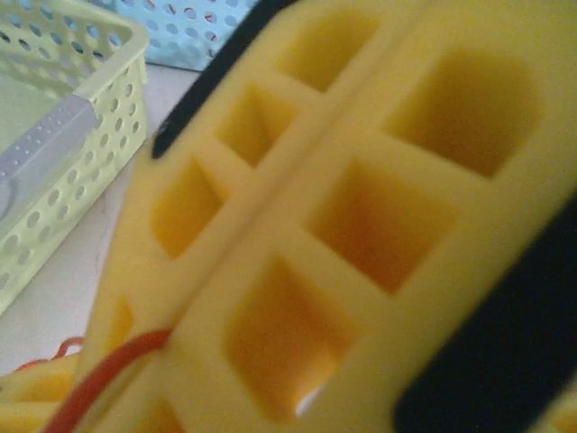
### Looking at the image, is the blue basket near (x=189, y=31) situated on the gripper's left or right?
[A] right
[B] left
[B]

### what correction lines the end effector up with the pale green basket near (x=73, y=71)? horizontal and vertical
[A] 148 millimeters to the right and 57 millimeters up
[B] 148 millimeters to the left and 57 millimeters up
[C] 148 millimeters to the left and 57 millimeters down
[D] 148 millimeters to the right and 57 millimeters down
[B]

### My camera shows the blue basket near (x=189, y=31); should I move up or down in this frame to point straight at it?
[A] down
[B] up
[B]

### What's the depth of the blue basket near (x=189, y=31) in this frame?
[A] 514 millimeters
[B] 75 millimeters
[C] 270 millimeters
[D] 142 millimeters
[C]

